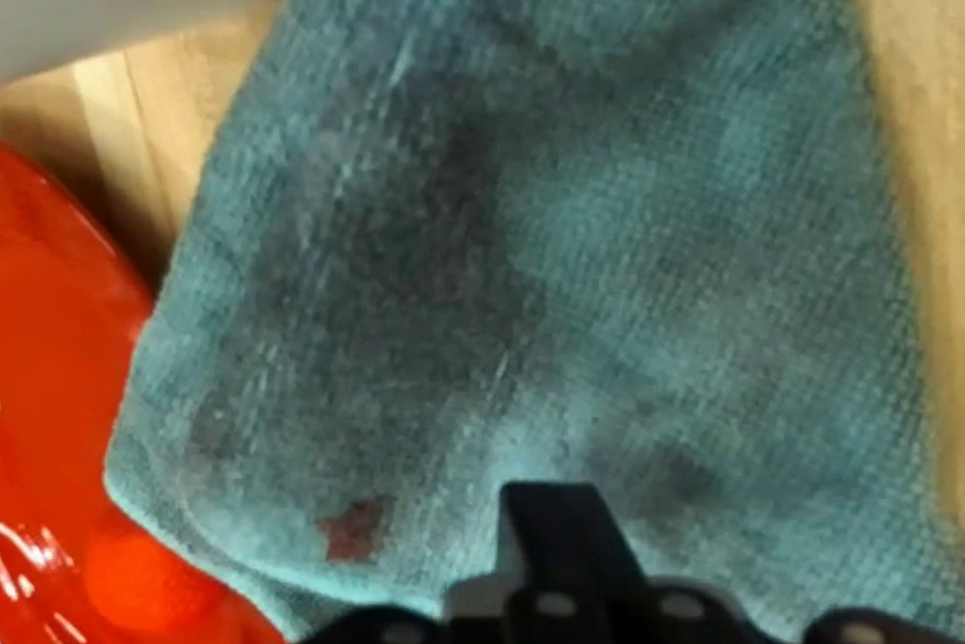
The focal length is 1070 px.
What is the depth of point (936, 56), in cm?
14.6
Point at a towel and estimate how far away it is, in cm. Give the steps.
Position in the image: (537, 265)
Edges: (168, 272), (910, 283)
Span in pixels = √((910 − 168)² + (283 − 272)²) = 742 px
Real span ≈ 12.7 cm
Depth = focal length × real span / span in pixels = 1070 × 12.7 / 742 = 18.3 cm
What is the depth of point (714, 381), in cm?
16.5
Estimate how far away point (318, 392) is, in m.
0.178
